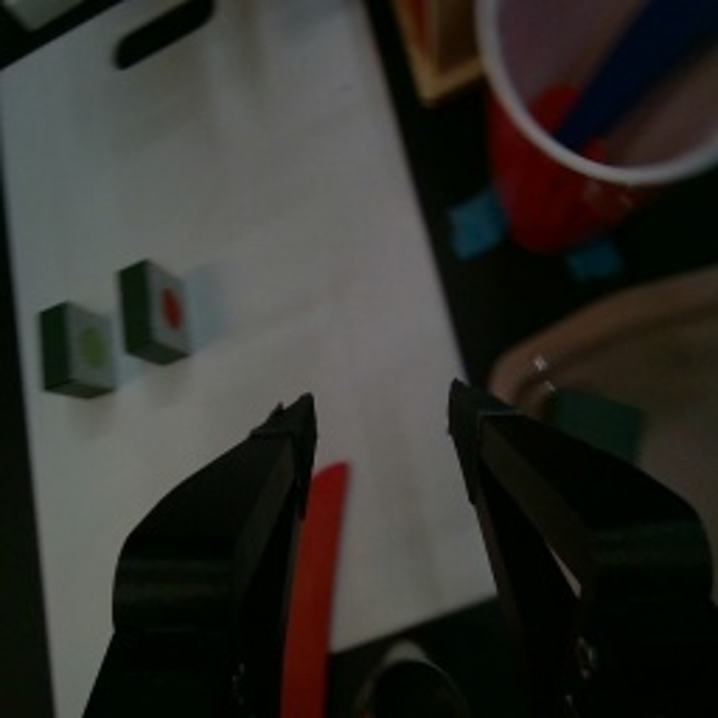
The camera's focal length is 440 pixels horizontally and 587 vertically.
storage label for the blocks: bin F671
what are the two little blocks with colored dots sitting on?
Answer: they're sitting on the white board.
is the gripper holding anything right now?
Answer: no, its fingers are open with nothing gripped between them.
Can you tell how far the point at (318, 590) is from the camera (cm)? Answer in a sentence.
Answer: The point at (318, 590) appears at a camera distance of 23.1 cm.
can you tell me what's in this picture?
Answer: it's a dim, blurry view past two black gripper fingers of a white board with two small blocks and a long red object, with a cup and a tan container off to the right.
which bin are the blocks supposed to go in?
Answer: they go in bin F671.
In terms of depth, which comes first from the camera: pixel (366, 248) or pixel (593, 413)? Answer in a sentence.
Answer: Comparing pixel (366, 248) with pixel (593, 413), the nearer to the camera is pixel (593, 413).
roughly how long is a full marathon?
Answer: about 42 km, or 26 miles
